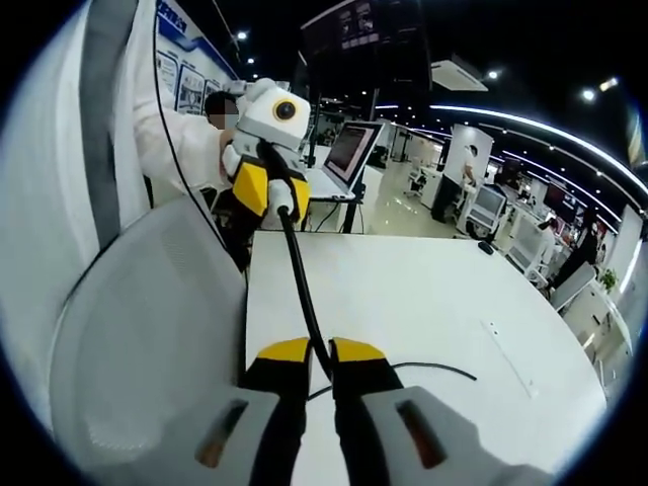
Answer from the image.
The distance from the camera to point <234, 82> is 304.0 centimetres.
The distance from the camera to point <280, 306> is 41.9 centimetres.
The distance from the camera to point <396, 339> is 38.3 centimetres.
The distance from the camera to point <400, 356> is 34.7 centimetres.
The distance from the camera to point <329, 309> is 43.5 centimetres.
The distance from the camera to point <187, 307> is 25.0 centimetres.
